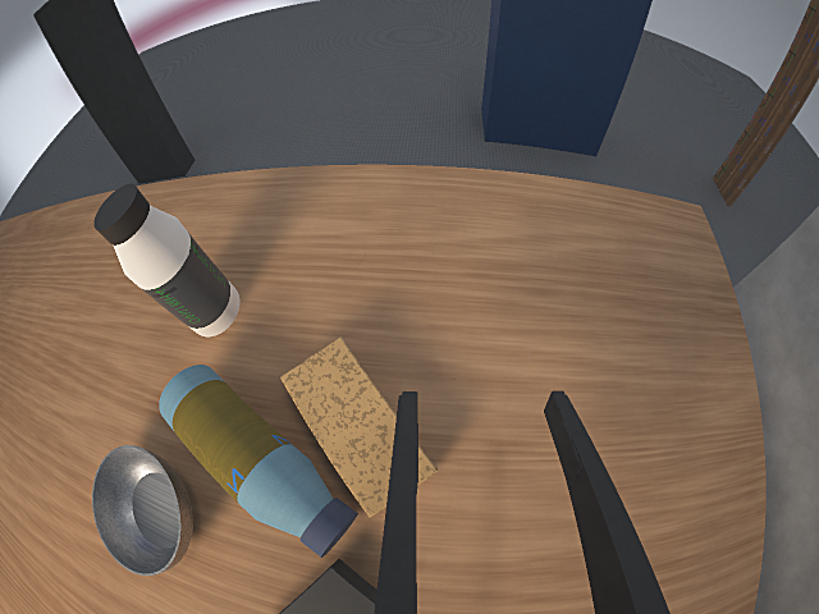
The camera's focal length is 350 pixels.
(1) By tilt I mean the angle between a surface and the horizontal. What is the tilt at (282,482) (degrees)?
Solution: 29 deg
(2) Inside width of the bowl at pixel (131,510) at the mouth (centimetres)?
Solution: 7.8 centimetres
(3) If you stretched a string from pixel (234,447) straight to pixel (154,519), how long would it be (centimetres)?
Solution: 10.7 centimetres
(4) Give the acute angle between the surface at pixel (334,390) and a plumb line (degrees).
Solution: 90 deg
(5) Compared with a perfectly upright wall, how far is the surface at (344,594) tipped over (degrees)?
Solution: 90 deg
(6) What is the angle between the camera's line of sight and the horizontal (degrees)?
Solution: 63 deg
